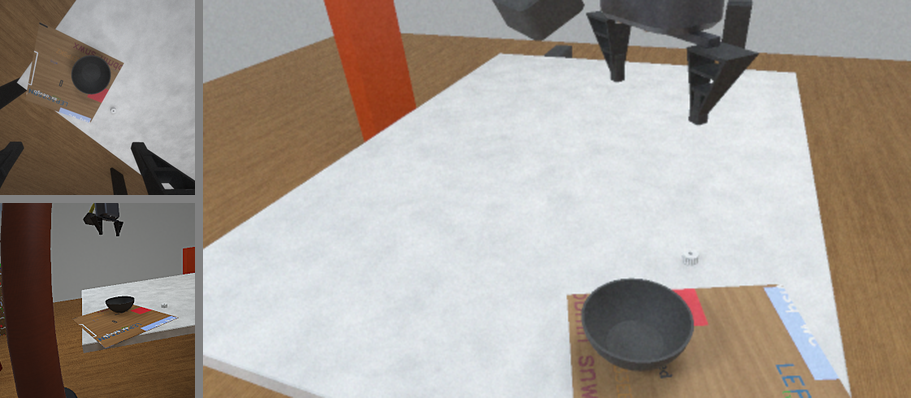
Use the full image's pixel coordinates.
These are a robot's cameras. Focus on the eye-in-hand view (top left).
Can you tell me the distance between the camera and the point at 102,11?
28.9 centimetres

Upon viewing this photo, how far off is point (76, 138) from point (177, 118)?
1596mm

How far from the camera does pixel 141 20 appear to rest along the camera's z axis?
30.4 centimetres

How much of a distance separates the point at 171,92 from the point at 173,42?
0.172 m

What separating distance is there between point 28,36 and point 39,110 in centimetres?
94.5

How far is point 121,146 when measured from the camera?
0.532 metres

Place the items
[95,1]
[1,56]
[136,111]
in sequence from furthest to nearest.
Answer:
[1,56], [136,111], [95,1]

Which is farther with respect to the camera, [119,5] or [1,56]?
[1,56]

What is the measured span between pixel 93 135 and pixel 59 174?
2.409 metres

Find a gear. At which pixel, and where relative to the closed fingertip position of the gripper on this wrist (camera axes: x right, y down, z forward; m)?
[113, 110], offset (0.077, 0.008, 0.325)

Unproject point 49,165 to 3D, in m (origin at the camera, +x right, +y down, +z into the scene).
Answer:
(-0.975, 1.391, 2.080)

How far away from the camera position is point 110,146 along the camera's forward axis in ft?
1.742

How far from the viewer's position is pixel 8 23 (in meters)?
1.014

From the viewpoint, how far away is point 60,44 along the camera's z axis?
0.316 meters

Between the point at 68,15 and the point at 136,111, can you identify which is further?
the point at 136,111

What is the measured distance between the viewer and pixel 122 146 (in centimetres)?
53.4

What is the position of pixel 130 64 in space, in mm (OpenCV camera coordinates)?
(107, -107, 357)

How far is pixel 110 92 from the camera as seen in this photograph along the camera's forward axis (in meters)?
0.397

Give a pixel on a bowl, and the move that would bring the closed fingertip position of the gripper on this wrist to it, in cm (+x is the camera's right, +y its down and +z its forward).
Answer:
[91,74], offset (-0.5, -11.9, 26.6)
